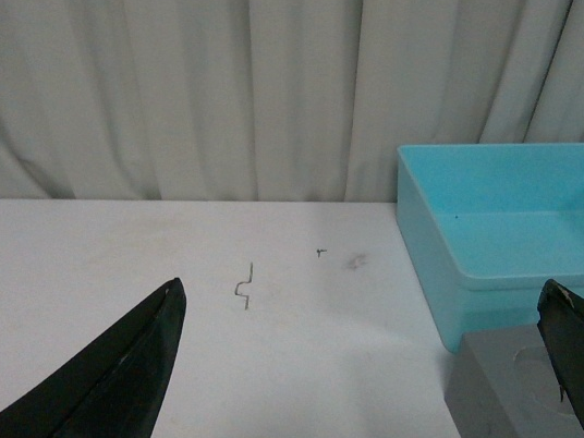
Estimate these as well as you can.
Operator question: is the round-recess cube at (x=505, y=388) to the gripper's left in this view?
No

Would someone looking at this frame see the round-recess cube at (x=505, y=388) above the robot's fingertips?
No

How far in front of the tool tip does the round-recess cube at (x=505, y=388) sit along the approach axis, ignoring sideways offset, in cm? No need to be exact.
10 cm

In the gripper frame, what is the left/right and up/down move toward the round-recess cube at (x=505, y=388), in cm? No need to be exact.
Right by 11 cm, then down by 18 cm

